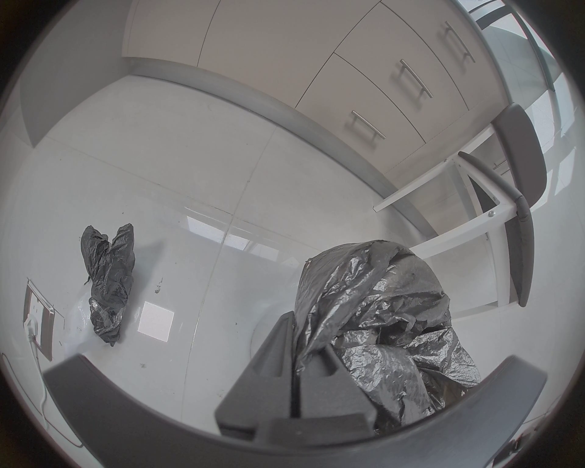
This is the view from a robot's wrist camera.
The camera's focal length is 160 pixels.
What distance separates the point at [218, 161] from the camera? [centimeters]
36 centimeters.
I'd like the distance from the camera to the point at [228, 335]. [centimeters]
23 centimeters.
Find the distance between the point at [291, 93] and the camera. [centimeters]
40 centimeters.
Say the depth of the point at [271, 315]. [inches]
11 inches.
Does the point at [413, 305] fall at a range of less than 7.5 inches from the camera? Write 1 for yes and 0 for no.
1
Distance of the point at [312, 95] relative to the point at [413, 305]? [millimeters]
579 millimeters.
